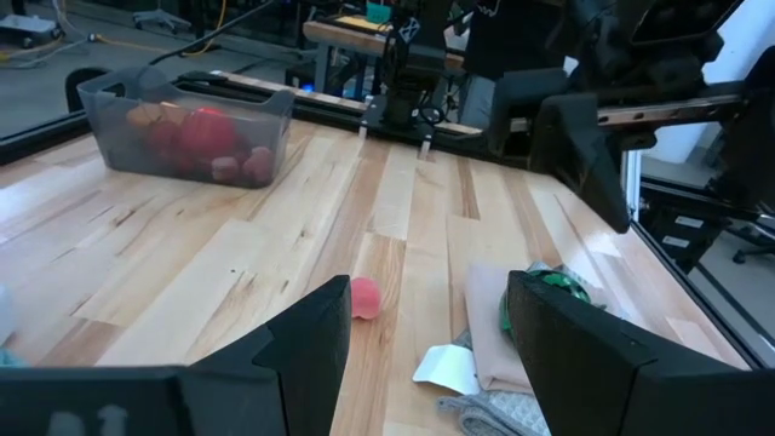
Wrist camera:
The lateral offset of the small pink berry from the gripper fingertips is 0.031 m left.
Counting only the direction the gripper points, the small pink berry is ahead of the jaw tips by 0.163 m.
Viewed through the wrist-mounted camera, the small pink berry is displaced vertically from the gripper's boresight by 0.099 m down.
